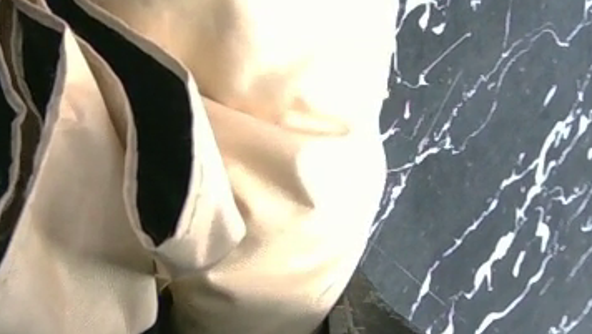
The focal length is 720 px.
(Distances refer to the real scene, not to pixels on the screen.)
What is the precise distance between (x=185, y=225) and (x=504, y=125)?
0.636ft

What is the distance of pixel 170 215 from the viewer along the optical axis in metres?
0.09

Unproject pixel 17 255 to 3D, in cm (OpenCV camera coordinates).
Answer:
(-3.2, 1.0, 8.3)

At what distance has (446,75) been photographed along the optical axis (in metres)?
0.22

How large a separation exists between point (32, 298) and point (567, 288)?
30.4 cm

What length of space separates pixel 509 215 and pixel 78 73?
22.2cm

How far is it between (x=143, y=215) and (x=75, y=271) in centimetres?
1.1

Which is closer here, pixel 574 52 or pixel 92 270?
pixel 92 270

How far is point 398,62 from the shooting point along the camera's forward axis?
0.20m

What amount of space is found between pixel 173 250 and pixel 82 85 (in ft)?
0.07

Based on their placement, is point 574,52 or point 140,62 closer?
point 140,62

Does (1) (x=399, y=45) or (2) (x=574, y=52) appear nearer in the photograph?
(1) (x=399, y=45)

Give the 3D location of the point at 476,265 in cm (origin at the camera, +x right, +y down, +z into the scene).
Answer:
(6.7, 3.7, 26.8)

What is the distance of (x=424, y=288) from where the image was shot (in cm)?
24.6

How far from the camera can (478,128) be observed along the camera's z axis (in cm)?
24.6

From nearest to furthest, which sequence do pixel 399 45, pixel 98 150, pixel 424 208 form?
pixel 98 150
pixel 399 45
pixel 424 208

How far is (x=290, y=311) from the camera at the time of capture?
0.10 metres

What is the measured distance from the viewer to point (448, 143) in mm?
234

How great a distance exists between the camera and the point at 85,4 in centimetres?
9.7

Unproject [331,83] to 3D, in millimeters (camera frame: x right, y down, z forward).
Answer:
(5, -11, 98)

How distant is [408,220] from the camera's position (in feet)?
0.75

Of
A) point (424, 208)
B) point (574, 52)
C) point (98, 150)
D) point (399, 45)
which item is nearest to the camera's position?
point (98, 150)
